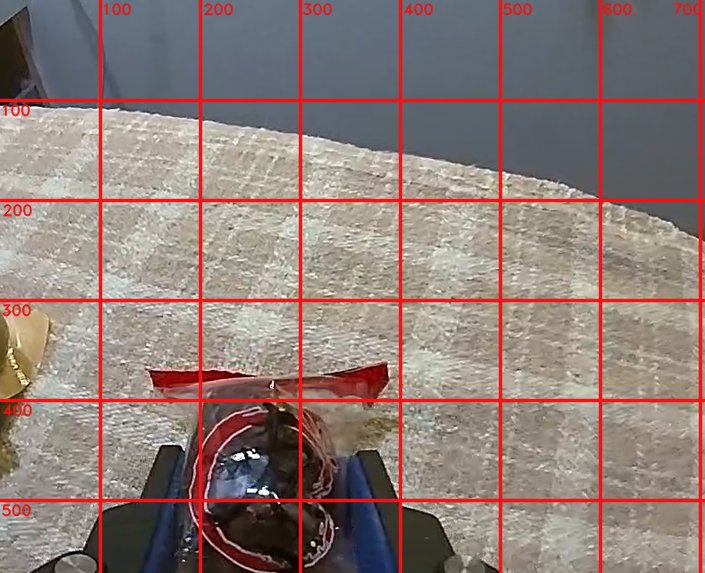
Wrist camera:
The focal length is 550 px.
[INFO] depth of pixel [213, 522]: 9.2cm
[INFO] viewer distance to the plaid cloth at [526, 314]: 16.1cm
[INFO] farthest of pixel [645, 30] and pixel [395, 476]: pixel [645, 30]
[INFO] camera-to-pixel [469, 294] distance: 16.3cm
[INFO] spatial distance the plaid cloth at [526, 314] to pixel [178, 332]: 10.2cm
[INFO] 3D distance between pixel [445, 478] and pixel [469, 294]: 5.7cm
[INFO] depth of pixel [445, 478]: 12.9cm
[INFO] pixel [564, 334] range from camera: 15.7cm
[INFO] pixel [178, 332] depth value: 15.0cm
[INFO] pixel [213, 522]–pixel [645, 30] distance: 60.1cm
